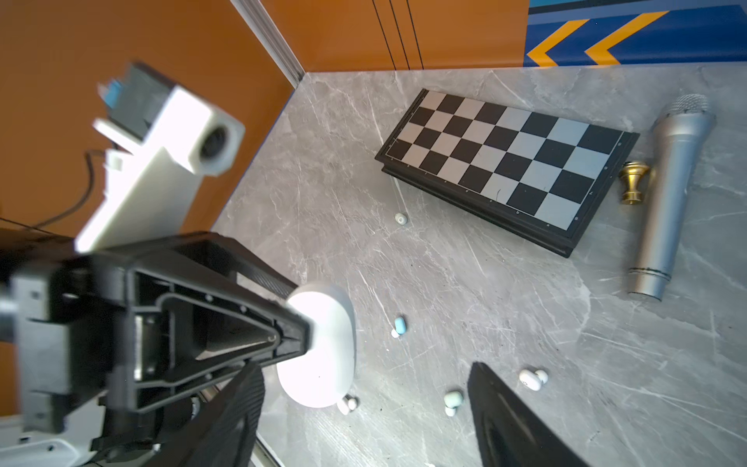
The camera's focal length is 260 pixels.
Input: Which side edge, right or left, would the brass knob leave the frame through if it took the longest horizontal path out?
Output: Left.
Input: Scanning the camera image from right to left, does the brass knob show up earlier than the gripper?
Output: Yes.
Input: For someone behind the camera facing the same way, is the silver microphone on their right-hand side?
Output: Yes.
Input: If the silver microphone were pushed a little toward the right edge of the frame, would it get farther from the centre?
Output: Yes.
